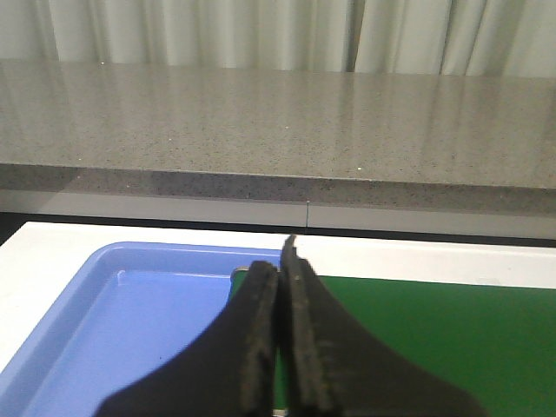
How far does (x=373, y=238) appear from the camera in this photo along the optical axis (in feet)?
2.034

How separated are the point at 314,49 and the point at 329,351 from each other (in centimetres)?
112.5

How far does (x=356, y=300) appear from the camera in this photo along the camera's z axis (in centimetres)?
40.0

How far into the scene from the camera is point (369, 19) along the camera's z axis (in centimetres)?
105.5

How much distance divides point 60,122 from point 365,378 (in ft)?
2.590

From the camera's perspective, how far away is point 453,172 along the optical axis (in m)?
0.592

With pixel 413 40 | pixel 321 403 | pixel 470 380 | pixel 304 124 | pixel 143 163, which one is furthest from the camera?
pixel 413 40

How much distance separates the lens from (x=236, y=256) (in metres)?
0.518

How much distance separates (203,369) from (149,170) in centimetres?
54.0

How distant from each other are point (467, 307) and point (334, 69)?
0.842 m

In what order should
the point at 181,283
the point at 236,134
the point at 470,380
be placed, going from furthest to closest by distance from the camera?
the point at 236,134 → the point at 181,283 → the point at 470,380

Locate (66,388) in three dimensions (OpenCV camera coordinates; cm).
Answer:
(-19.0, 17.9, 38.4)

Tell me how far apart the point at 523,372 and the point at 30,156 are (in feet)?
2.083

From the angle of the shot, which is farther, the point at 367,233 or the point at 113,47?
the point at 113,47

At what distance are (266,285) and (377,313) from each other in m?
0.315

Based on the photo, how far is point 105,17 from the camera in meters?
1.077

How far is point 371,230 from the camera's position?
617 millimetres

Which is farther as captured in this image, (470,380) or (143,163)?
(143,163)

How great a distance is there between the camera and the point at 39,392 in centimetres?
37.8

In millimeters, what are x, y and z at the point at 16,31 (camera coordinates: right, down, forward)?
(-692, -415, 1129)

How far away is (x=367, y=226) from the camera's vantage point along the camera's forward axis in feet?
2.005

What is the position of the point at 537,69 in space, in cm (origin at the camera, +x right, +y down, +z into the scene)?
(66.6, -30.9, 110.6)

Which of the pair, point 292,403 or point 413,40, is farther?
point 413,40
